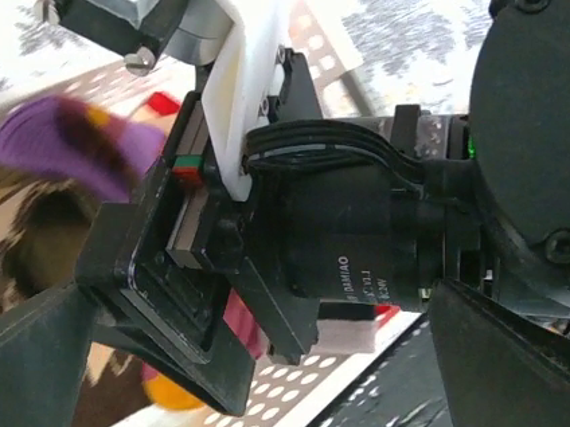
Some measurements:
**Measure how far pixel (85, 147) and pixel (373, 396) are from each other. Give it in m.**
About 0.275 m.

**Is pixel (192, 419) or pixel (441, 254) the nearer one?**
Pixel (441, 254).

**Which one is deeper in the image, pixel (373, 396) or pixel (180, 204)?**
Pixel (373, 396).

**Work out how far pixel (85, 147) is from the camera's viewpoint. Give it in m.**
About 0.277 m.

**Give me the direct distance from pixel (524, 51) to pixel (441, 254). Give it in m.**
About 0.076 m.

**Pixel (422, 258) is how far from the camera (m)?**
About 0.149 m.

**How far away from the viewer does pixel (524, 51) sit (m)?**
About 0.080 m.

